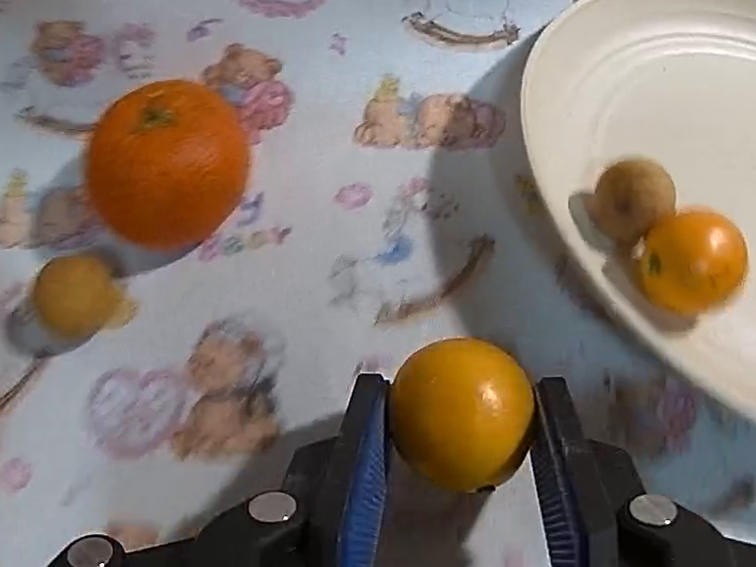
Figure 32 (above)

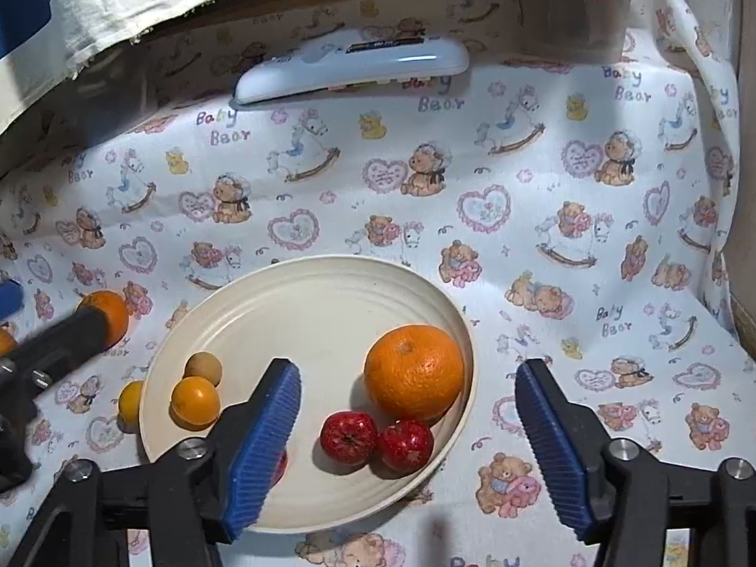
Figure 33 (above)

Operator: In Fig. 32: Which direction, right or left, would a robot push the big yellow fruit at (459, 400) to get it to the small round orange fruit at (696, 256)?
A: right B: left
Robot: A
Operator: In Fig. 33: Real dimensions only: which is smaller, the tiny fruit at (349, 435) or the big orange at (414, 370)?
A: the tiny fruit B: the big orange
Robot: A
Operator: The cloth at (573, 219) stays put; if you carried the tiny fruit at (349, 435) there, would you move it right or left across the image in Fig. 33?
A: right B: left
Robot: A
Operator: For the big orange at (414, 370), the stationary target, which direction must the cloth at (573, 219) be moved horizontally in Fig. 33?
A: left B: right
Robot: A
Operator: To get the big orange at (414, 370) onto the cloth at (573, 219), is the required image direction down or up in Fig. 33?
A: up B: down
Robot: A
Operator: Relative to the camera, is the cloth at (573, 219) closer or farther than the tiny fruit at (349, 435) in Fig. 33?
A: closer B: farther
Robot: B
